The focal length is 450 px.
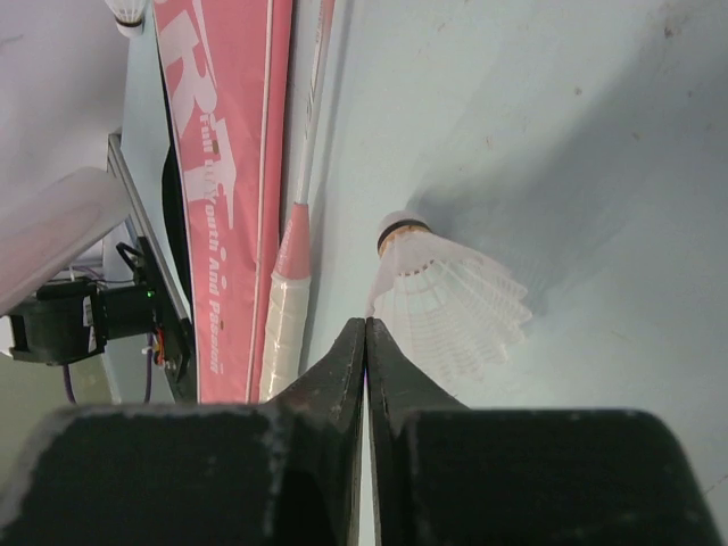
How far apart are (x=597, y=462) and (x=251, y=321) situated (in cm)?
32.0

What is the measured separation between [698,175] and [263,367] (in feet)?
0.866

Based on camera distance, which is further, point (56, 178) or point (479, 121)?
point (56, 178)

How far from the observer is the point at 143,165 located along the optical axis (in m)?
0.561

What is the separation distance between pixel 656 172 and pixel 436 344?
11.1cm

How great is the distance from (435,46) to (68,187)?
39.3 centimetres

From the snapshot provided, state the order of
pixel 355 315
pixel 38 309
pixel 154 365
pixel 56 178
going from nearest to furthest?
1. pixel 355 315
2. pixel 38 309
3. pixel 154 365
4. pixel 56 178

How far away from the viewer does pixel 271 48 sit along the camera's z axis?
0.270m

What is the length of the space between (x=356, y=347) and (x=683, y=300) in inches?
4.06

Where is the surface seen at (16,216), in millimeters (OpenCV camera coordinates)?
(-310, -52, 386)

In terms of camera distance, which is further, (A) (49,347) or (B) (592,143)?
(A) (49,347)

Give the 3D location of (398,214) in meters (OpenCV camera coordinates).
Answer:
(0.014, -0.029, 0.213)

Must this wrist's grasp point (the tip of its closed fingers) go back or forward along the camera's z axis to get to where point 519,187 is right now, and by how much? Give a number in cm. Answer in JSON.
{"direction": "forward", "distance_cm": 2.3}

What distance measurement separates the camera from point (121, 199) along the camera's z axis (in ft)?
1.508

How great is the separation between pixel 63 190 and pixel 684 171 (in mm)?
483

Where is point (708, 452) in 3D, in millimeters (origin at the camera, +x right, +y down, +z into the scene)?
(105, 54, 136)

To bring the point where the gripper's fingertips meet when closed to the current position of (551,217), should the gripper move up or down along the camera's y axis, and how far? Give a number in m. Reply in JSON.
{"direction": "up", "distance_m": 0.038}

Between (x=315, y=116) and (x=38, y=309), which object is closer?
(x=315, y=116)

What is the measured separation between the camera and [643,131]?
5.43 inches

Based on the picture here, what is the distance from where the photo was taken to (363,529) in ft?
0.256

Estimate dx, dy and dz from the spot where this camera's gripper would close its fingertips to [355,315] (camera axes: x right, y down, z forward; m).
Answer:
(-0.007, 0.007, 0.114)

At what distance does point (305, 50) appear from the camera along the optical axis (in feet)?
0.865

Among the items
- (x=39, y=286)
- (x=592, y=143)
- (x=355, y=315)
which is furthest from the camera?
(x=39, y=286)

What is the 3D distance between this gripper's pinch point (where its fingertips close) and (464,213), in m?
0.076

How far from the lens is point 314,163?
272 mm

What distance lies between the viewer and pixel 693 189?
130 millimetres

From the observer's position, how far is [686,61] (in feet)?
0.419
